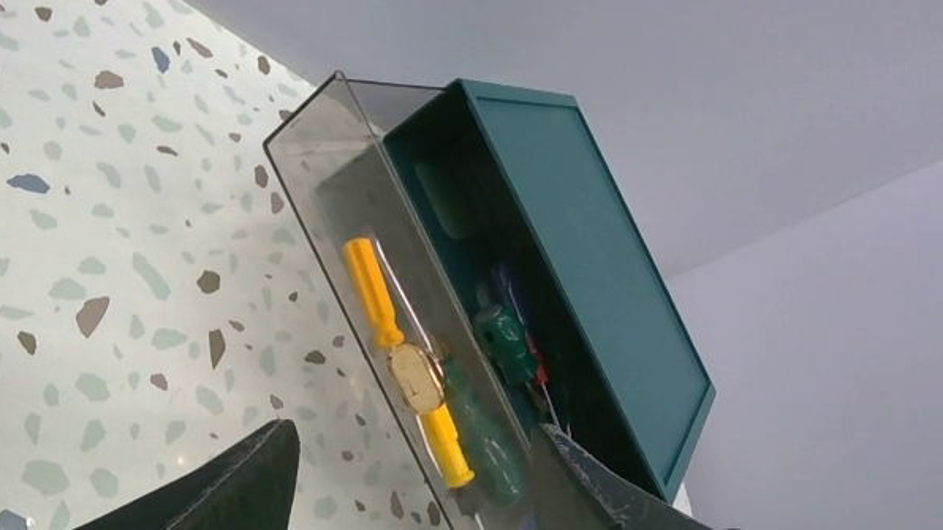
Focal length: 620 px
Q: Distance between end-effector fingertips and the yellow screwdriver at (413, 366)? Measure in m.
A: 0.180
